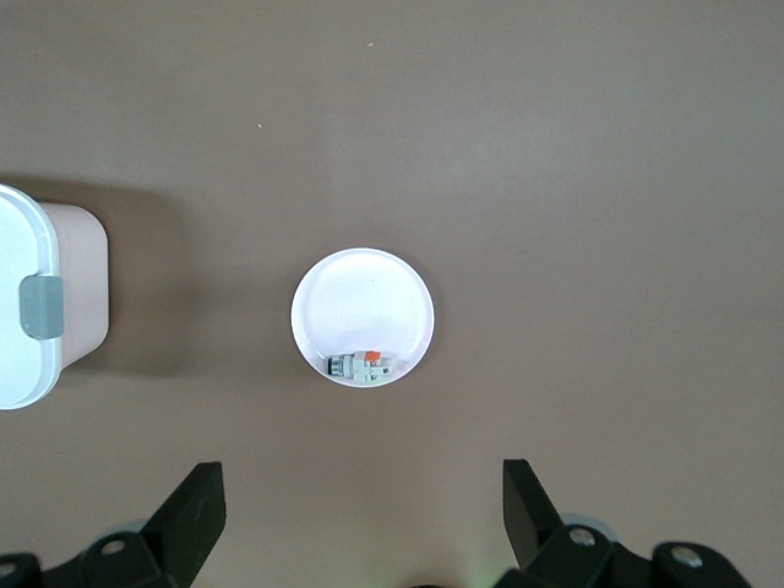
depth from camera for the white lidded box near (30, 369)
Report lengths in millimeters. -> ~487 millimeters
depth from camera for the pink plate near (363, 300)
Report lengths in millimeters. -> ~618 millimeters
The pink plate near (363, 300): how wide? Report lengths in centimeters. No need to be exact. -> ~19 centimeters
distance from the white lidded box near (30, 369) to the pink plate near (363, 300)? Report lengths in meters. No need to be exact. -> ~0.37 meters
